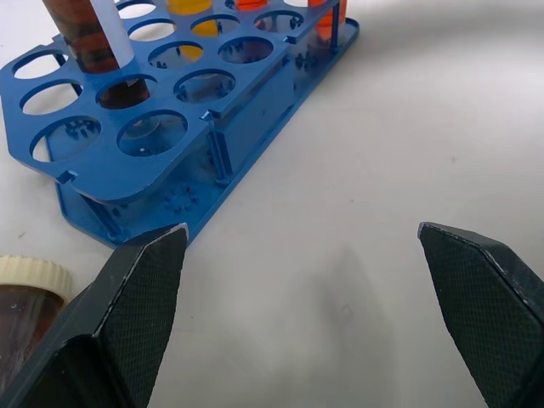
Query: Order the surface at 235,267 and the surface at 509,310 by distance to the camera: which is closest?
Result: the surface at 509,310
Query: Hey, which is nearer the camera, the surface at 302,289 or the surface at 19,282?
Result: the surface at 19,282
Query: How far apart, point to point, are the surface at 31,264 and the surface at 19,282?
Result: approx. 6 mm
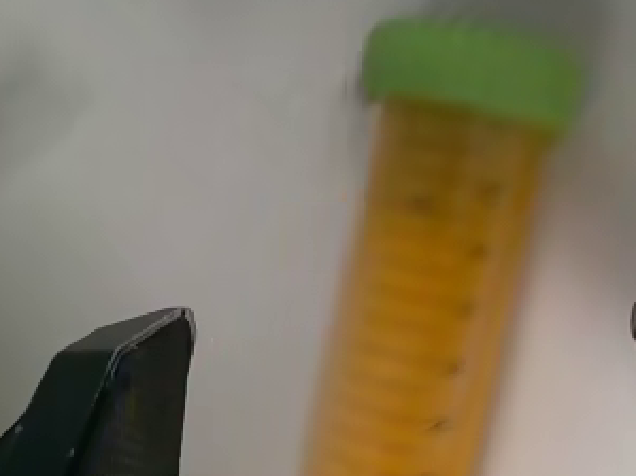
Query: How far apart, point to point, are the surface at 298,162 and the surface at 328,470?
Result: approx. 58 mm
